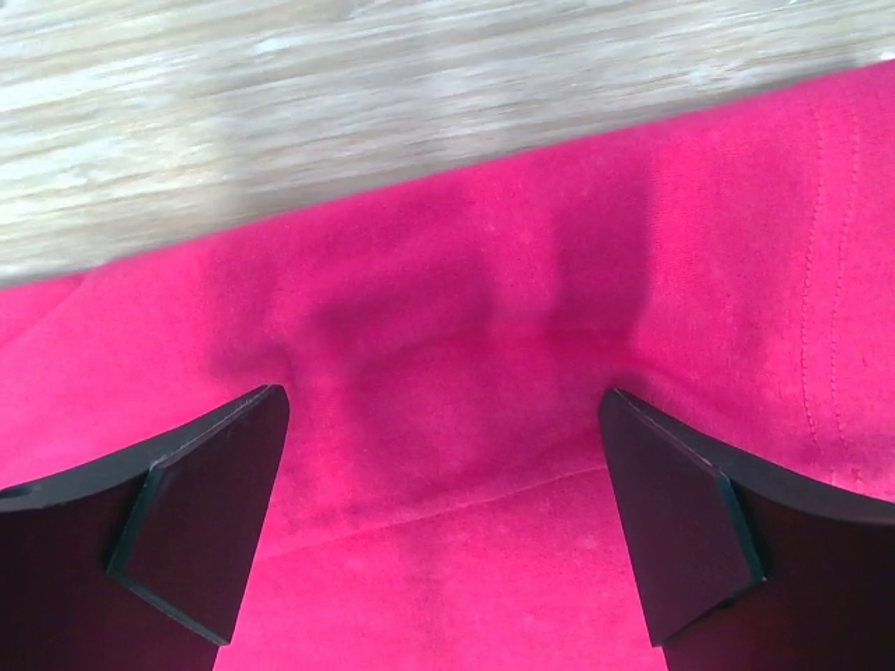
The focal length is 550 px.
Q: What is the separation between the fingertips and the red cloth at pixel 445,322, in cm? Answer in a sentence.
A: Right now, the red cloth at pixel 445,322 is 2.1 cm from the gripper tips.
